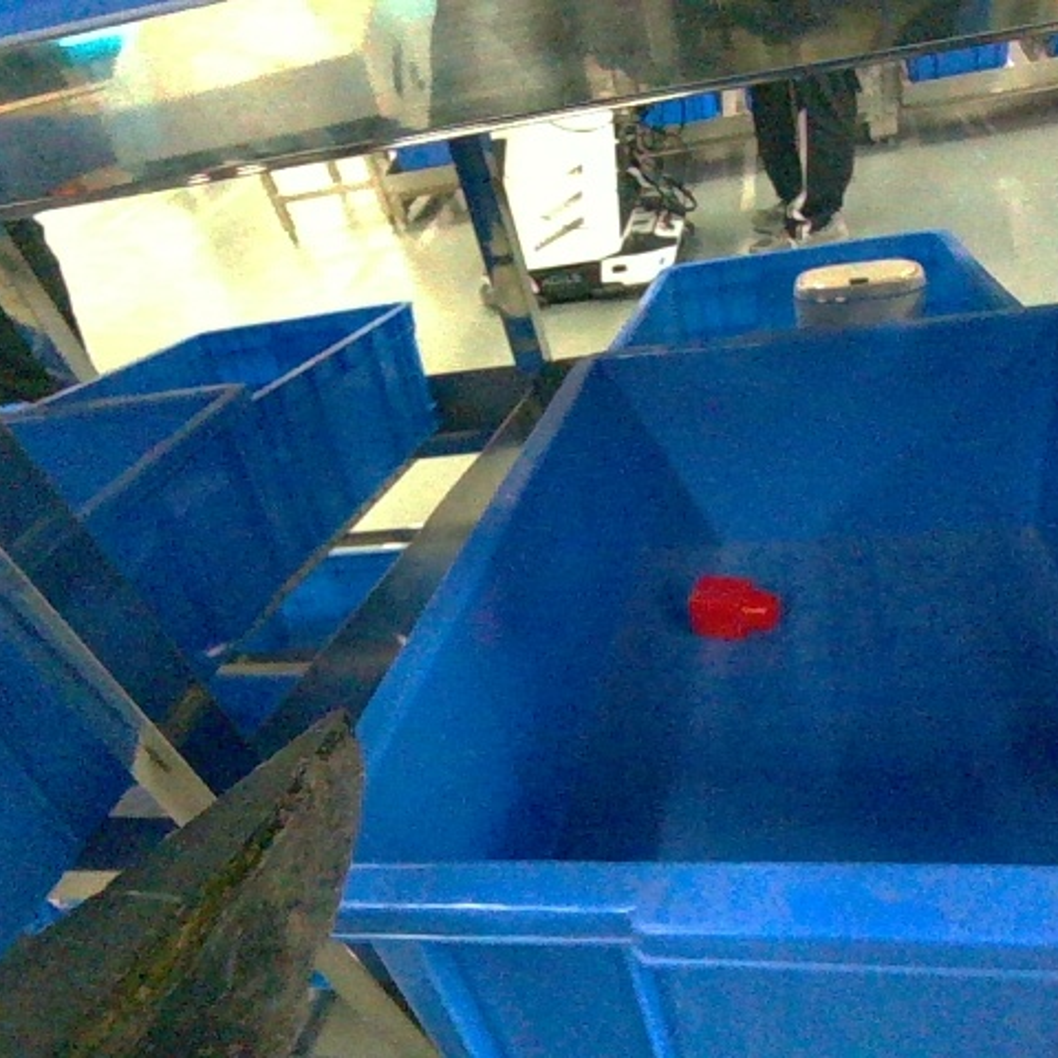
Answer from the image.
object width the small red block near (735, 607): 46mm
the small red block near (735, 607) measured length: 68mm
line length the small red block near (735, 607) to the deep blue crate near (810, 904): 397mm
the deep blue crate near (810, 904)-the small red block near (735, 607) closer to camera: The deep blue crate
